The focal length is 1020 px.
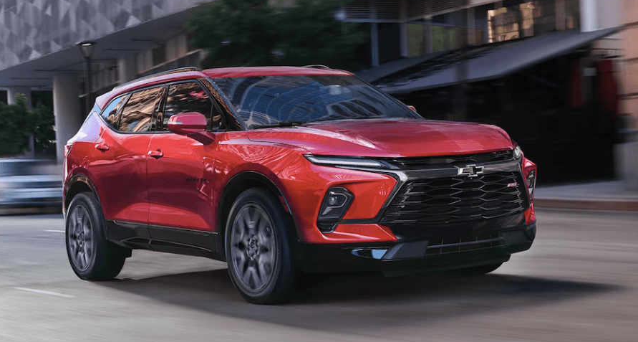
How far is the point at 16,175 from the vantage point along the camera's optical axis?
70.3 feet

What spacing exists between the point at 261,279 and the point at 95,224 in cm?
258

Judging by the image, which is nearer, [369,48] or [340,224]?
[340,224]

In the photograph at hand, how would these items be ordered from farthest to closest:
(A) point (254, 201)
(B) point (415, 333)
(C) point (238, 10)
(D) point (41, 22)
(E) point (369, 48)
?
(D) point (41, 22), (E) point (369, 48), (C) point (238, 10), (A) point (254, 201), (B) point (415, 333)

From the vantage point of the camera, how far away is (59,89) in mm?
56352

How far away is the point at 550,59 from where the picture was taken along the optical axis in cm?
2231

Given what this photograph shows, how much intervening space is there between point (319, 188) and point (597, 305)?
6.22 feet

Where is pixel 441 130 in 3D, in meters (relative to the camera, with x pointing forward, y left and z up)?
(6.66, -0.80, 0.26)

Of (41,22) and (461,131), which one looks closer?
(461,131)

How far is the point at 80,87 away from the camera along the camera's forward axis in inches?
2268

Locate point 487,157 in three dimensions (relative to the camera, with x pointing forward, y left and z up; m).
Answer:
(6.63, -1.10, 0.09)

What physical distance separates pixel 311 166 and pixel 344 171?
0.23 meters

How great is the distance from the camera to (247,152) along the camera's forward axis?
6.90 metres

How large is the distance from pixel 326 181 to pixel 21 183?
635 inches

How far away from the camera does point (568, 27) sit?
23.9m

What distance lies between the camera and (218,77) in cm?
774

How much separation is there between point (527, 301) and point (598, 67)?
18.1 metres

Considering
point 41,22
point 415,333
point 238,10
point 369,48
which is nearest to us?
point 415,333

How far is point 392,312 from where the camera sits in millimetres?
6460

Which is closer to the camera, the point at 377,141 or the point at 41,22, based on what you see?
the point at 377,141

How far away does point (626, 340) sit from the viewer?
525 cm

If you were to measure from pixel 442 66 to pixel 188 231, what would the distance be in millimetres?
19423

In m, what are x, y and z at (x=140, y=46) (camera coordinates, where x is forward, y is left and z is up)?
(43.35, 7.59, 5.28)
